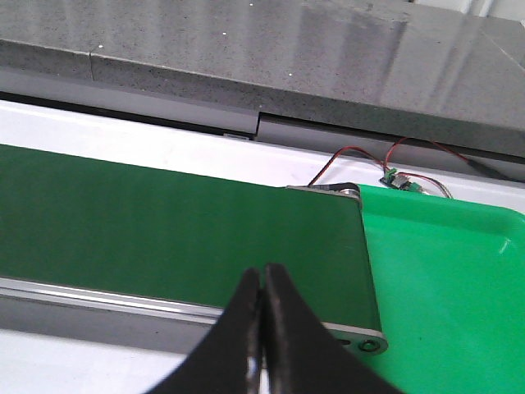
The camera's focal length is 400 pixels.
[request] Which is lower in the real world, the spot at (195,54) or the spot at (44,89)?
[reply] the spot at (44,89)
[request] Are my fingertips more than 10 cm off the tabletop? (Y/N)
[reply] Y
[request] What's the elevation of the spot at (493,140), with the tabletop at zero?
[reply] around 7 cm
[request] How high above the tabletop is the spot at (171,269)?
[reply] around 7 cm
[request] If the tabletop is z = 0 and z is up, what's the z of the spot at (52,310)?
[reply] around 4 cm
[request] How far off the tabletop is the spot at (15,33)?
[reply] around 9 cm
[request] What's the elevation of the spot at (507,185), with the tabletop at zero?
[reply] around 0 cm
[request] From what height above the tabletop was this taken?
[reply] around 33 cm
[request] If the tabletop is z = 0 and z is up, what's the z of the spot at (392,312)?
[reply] around 0 cm
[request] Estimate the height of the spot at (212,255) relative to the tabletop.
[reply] around 7 cm
